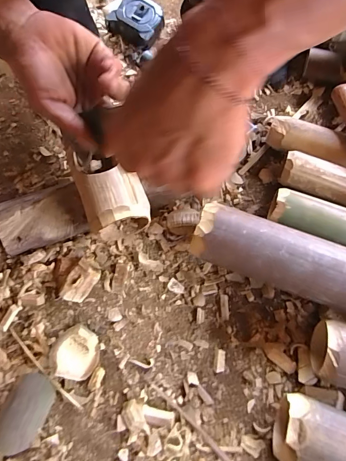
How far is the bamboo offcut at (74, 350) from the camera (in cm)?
39.5
